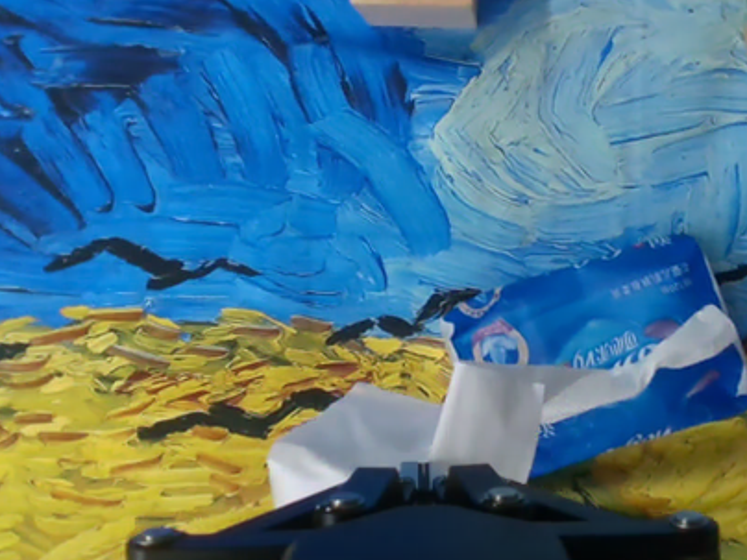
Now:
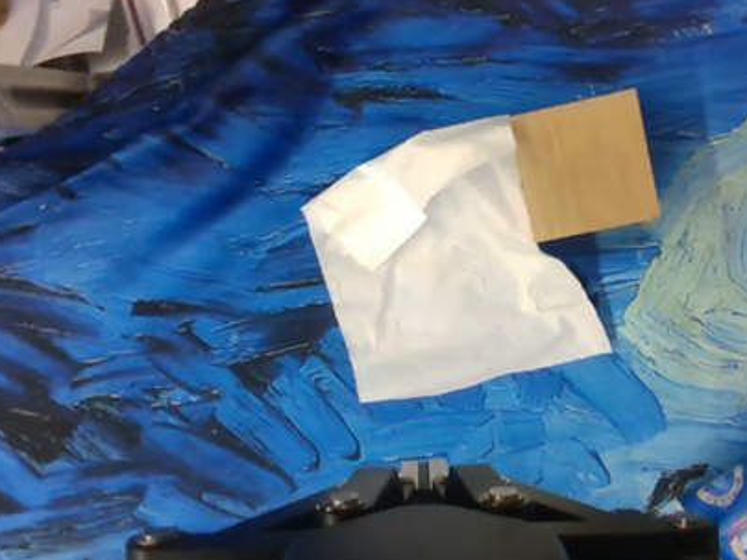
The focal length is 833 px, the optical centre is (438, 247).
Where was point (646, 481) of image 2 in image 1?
[419, 294]
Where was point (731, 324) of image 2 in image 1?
[530, 160]
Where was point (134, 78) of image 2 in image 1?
out of view
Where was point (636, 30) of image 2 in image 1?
out of view
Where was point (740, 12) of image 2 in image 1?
out of view
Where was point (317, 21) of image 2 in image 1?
out of view
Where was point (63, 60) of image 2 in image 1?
out of view
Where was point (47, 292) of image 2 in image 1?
out of view
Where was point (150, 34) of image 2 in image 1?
out of view
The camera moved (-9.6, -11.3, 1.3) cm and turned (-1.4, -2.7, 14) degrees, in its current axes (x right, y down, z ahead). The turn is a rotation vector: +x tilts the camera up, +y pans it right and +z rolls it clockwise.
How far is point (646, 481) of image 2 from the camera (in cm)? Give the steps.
In image 1: (419, 294)
Lens distortion: small
Corrected for the turn = (419, 294) rotated by (1.4, 2.7, -14) degrees = (467, 272)
Parallax in y = 272 − 481 = -209 px
Pixels from centre = 272 − 247 = 25 px
Depth = (focal length × move down − pixels from centre × move ahead) ÷ parallax = (833 × (-11.3) − 25 × 1.3) ÷ (-209) = (-9412.9 − 32.5) ÷ (-209) = -9445.4 ÷ (-209) = 45.2 cm
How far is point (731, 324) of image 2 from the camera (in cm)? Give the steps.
In image 1: (530, 160)
Lens distortion: small
Corrected for the turn = (530, 160) rotated by (1.4, 2.7, -14) degrees = (543, 114)
Parallax in y = 114 − 324 = -210 px
Pixels from centre = 114 − 247 = -133 px
Depth = (focal length × move down − pixels from centre × move ahead) ÷ parallax = (833 × (-11.3) − (-133) × 1.3) ÷ (-210) = (-9412.9 − (-172.9)) ÷ (-210) = -9240 ÷ (-210) = 44.0 cm
